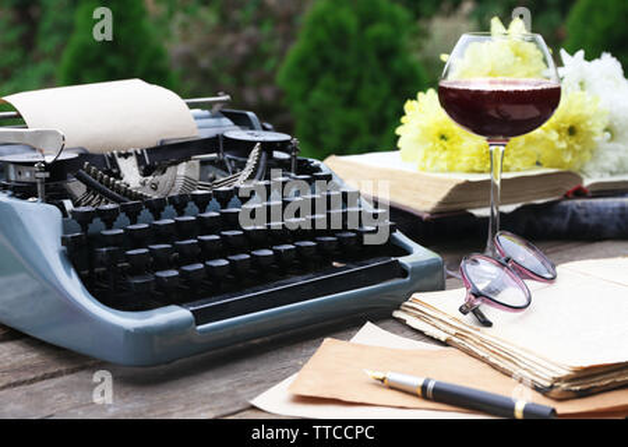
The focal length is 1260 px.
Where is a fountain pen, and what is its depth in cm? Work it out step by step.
Location: (464, 397)
Opposite edges: (364, 370), (554, 416)
Span in the image = √((554 - 364)² + (416 - 370)²) = 195 px
True span ≈ 11.7 cm
Distance = focal length × true span / span in the image = 1260 × 11.7 / 195 = 75.6 cm
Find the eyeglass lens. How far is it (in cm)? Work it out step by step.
Location: (496, 281)
Opposite edges: (465, 261), (526, 302)
Span in the image = √((526 - 465)² + (302 - 261)²) = 73 px
True span ≈ 5.2 cm
Distance = focal length × true span / span in the image = 1260 × 5.2 / 73 = 89.8 cm
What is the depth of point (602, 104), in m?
1.172
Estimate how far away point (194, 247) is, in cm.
87.0
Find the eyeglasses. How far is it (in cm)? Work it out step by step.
Location: (504, 275)
Opposite edges: (459, 308), (542, 252)
Span in the image = √((542 - 459)² + (308 - 252)²) = 100 px
True span ≈ 7.0 cm
Distance = focal length × true span / span in the image = 1260 × 7.0 / 100 = 88.2 cm
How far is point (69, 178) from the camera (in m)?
0.911
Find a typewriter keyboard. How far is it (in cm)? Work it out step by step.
Location: (232, 249)
Opposite edges: (67, 254), (397, 246)
Span in the image = √((397 - 67)² + (254 - 246)²) = 330 px
True span ≈ 23.4 cm
Distance = focal length × true span / span in the image = 1260 × 23.4 / 330 = 89.3 cm
